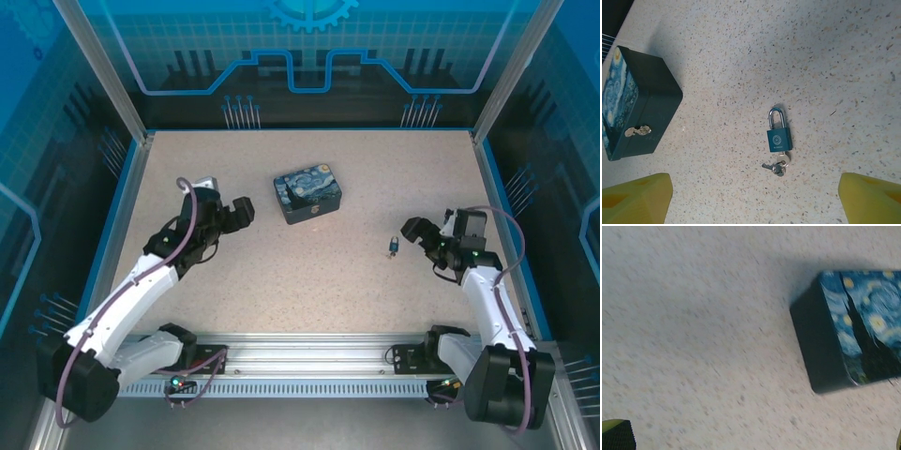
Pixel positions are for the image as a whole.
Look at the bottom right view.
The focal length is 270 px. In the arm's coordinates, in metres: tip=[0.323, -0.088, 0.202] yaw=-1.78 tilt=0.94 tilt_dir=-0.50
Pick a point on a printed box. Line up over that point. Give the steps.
Printed box: pixel (885, 326)
Where the gripper would land: (690, 446)
Gap right in the image ≈ 0.188 m
Gap up in the image ≈ 0.126 m
Image right, in the arm's axes = (cos(yaw), sin(yaw)) = (cos(-1.78), sin(-1.78)) = (-0.208, -0.978)
Image up, in the arm's axes = (-sin(yaw), cos(yaw)) = (0.978, -0.208)
Move = gap right × image right + gap up × image up = 0.188 × (-0.208, -0.978) + 0.126 × (0.978, -0.208) = (0.084, -0.210) m
New position = tip + move = (0.323, -0.088) + (0.084, -0.210) = (0.407, -0.298) m
Distance to move = √(0.084² + (-0.210)²) = 0.226 m
Lined up already (within 0.02 m)? 0.226 ≥ 0.02, so no
